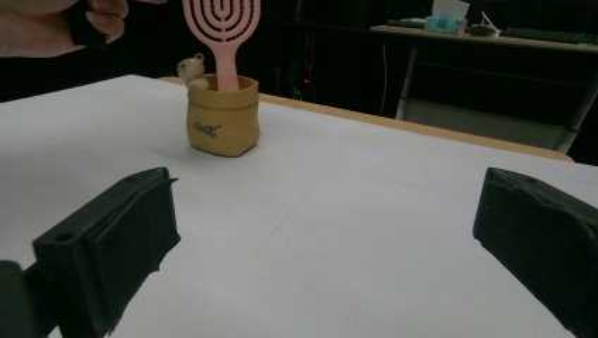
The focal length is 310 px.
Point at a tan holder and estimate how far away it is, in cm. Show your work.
Pixel: (223, 126)
Opposite edges: (188, 115), (257, 115)
Size in the image = 257 − 188 = 69 px
True size ≈ 7.5 cm
Depth = focal length × true size ÷ size in the image = 310 × 7.5 ÷ 69 = 33.7 cm
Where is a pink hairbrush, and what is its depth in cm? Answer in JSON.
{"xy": [220, 34], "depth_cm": 29.3}
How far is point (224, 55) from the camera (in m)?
0.312
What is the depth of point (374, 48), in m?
1.646
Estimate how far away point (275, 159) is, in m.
0.347
